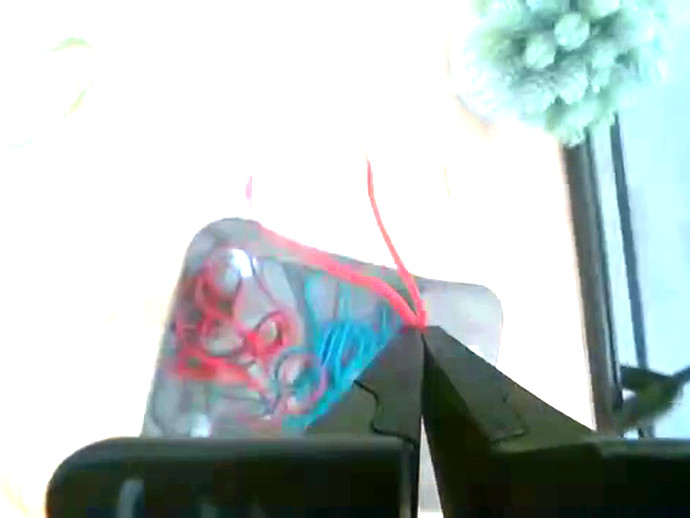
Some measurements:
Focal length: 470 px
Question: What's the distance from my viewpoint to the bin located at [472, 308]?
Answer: 30 cm.

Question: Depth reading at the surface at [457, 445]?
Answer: 7 cm.

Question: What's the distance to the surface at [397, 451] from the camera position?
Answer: 4 cm.

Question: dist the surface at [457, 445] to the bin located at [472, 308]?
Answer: 24 cm.

